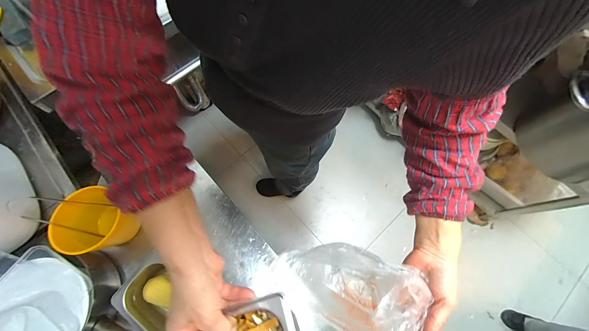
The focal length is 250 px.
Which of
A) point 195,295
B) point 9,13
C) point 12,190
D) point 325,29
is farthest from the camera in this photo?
point 9,13

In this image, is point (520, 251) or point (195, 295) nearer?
point (195, 295)

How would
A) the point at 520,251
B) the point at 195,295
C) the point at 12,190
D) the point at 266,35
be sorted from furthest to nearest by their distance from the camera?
the point at 520,251, the point at 12,190, the point at 195,295, the point at 266,35

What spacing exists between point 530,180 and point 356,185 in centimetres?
79.4

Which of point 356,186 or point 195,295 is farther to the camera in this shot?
point 356,186

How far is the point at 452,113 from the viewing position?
292mm

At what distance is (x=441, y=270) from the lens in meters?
0.353

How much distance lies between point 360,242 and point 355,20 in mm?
1224

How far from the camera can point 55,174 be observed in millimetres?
535

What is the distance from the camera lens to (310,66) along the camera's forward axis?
0.244 m

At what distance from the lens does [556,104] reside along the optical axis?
76.3 cm

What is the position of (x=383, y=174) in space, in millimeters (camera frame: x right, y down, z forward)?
(496, 53, 1426)

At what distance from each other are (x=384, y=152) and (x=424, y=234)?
1.143 m

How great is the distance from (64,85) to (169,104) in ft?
0.289

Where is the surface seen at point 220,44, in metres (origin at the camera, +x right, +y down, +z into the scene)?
(-0.076, -0.125, 0.263)

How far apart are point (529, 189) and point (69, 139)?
6.400ft

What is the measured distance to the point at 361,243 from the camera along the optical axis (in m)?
1.275

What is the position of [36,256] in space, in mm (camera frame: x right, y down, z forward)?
(-424, 149, 418)

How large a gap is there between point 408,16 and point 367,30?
3.0cm

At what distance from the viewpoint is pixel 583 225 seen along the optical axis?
4.457 feet

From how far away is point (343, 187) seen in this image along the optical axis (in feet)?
4.592

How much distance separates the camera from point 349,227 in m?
1.315

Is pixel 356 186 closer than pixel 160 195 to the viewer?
No
